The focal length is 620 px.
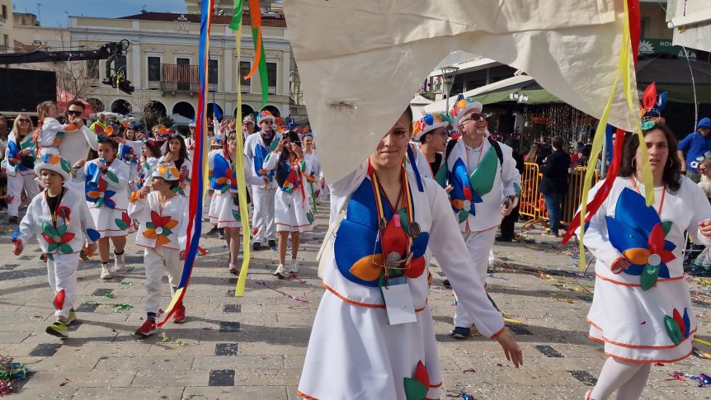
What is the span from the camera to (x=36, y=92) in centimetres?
1832

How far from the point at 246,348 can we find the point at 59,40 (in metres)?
52.3

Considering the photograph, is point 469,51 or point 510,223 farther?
point 510,223

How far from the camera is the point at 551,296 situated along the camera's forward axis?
23.8ft

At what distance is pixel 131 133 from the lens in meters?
13.7

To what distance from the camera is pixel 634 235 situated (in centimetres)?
338

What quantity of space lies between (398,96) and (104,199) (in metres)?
6.50

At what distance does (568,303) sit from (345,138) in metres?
5.66

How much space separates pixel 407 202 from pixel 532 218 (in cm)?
1097

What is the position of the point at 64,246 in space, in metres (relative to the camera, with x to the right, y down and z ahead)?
(-2.48, 0.39, 5.34)

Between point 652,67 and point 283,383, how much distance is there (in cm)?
904

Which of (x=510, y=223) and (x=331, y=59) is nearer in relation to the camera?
(x=331, y=59)

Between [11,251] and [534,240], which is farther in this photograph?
[534,240]

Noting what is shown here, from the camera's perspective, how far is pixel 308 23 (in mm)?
1963

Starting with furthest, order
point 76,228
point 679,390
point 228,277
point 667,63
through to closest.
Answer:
point 667,63
point 228,277
point 76,228
point 679,390

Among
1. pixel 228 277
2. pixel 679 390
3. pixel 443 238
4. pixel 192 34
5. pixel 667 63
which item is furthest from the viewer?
pixel 192 34

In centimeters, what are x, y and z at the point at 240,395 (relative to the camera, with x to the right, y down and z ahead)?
(-76, 129, 415)

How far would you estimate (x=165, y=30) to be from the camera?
45.0m

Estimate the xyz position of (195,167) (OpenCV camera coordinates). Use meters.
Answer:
(-0.58, -0.12, 2.26)

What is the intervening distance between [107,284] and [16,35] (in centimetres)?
6347

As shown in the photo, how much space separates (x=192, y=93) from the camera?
4651cm

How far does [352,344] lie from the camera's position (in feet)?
8.26

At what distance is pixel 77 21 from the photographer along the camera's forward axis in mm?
43438
